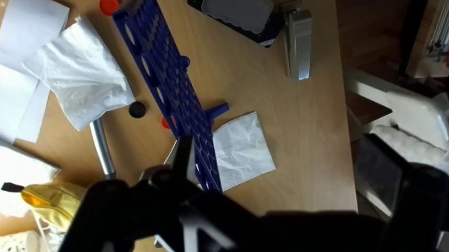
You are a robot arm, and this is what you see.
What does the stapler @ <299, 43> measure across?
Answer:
4.5 cm
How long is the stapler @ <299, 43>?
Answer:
13.7 cm
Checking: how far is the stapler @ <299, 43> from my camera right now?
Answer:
50.1 cm
